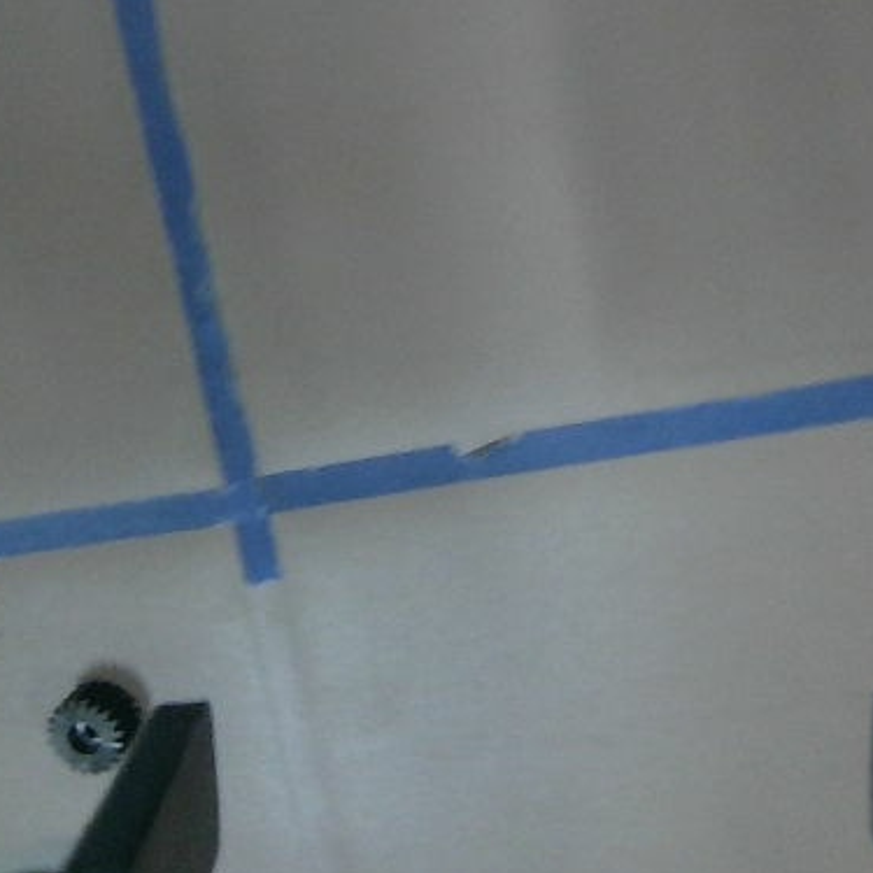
Query: For this image, determine the depth of the small black bearing gear.
Result: Approximately 11.3 inches.
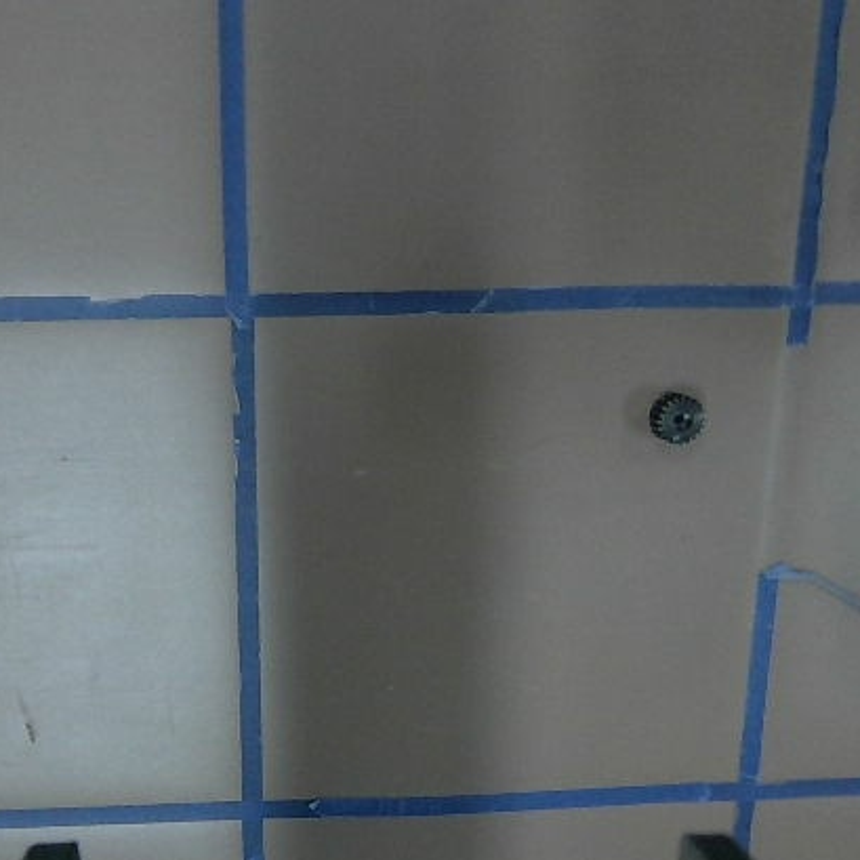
Query: For this image, determine the depth of the small black bearing gear at (678,419).
Result: Approximately 16.6 inches.
